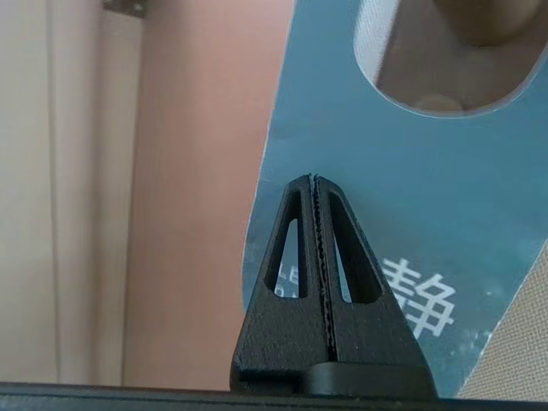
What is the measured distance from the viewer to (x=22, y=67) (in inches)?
13.22

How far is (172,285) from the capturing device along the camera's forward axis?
1.556ft

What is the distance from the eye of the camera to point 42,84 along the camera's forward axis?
354mm

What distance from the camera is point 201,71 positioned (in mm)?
356

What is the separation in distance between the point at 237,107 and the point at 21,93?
0.207 metres

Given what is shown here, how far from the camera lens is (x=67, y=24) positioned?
351 millimetres

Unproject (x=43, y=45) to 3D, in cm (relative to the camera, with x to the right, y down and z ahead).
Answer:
(-21.5, -14.9, 34.2)

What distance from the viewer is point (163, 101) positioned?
423 millimetres

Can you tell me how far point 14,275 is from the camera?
1.305 feet

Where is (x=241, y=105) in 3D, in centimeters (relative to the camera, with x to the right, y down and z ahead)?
(-2.8, -8.7, 32.0)

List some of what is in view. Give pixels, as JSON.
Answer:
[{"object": "sign", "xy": [422, 172]}]

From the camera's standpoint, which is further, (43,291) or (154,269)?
(154,269)

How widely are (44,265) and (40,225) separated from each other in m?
0.051

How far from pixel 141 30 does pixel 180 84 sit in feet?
0.363

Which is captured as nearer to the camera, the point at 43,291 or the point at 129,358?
the point at 43,291

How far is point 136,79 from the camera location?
462mm

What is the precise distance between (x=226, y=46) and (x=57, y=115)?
0.644 ft

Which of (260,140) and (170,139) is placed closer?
(260,140)
